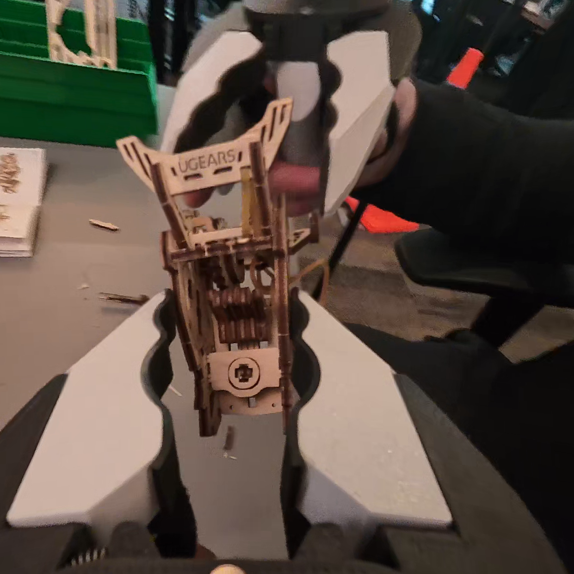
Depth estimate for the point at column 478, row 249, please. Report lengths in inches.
15.9 inches.

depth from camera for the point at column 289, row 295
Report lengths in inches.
5.2 inches.

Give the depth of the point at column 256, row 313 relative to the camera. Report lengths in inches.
5.5 inches.

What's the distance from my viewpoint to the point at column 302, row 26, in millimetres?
198 millimetres.

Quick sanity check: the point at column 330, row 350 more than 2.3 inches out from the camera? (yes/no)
Yes.

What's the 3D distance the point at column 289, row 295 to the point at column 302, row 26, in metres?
0.143 metres.

